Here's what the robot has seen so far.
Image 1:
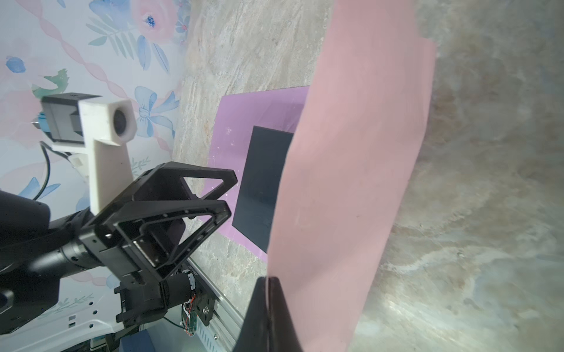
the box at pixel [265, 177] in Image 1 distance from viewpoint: 9.3 inches
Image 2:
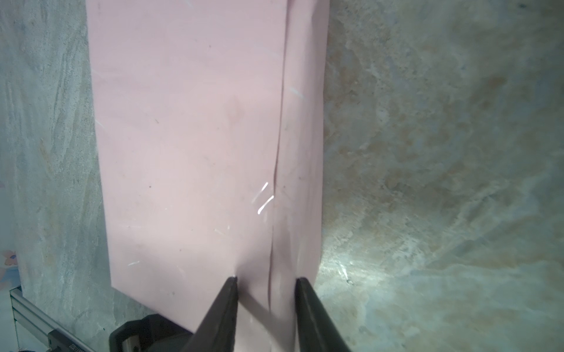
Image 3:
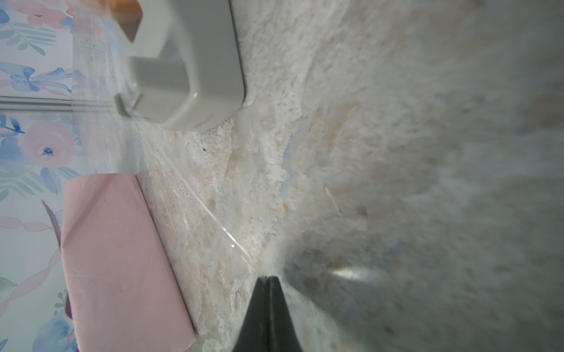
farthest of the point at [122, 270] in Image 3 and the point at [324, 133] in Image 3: The point at [122, 270] in Image 3
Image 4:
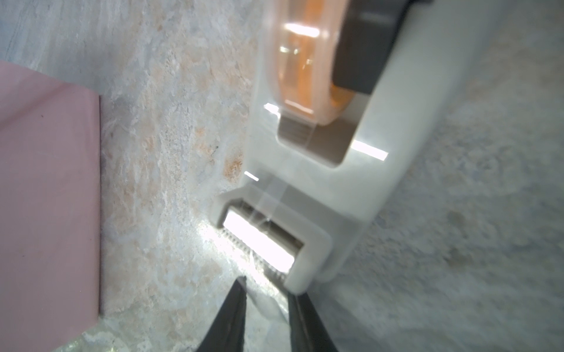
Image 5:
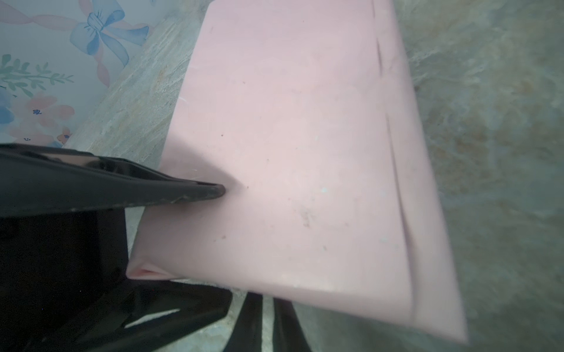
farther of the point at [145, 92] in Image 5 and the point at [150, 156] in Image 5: The point at [145, 92] in Image 5
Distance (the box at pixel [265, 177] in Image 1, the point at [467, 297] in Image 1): 8.2 inches
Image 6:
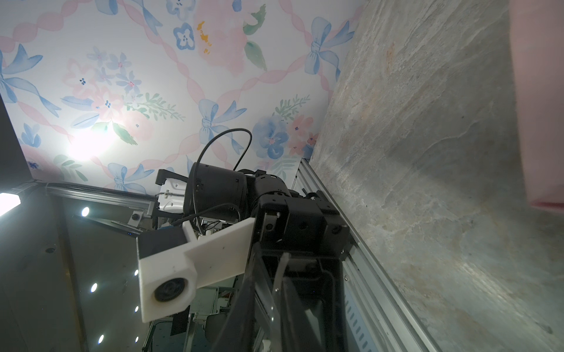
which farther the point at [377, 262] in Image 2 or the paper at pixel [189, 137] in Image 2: The point at [377, 262] in Image 2
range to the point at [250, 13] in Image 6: 22.0 inches
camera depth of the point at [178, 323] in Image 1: 20.6 inches
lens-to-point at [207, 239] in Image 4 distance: 4.9 inches
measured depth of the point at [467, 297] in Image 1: 6.6 inches
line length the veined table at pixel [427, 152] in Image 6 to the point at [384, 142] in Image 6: 3.4 inches
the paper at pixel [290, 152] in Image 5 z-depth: 3.6 inches
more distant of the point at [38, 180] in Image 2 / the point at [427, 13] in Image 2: The point at [38, 180] in Image 2
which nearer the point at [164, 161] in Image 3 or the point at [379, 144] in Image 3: The point at [379, 144] in Image 3
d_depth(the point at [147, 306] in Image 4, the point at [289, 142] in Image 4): 3.5 inches
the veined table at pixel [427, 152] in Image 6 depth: 11.1 inches
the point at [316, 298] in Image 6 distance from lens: 5.3 inches
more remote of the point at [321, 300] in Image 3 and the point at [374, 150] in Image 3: The point at [321, 300] in Image 3
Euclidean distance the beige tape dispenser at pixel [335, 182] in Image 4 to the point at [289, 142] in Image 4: 0.7 inches
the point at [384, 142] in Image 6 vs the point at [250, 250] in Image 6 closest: The point at [250, 250] in Image 6
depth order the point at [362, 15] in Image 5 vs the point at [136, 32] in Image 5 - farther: The point at [136, 32] in Image 5
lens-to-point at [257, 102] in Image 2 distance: 3.1 inches
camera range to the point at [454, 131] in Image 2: 4.6 inches
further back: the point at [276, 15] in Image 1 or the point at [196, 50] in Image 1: The point at [196, 50] in Image 1
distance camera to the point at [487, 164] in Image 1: 6.4 inches
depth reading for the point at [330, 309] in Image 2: 6.3 inches
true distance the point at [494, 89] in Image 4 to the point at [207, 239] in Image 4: 5.7 inches
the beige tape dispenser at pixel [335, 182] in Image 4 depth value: 2.3 inches
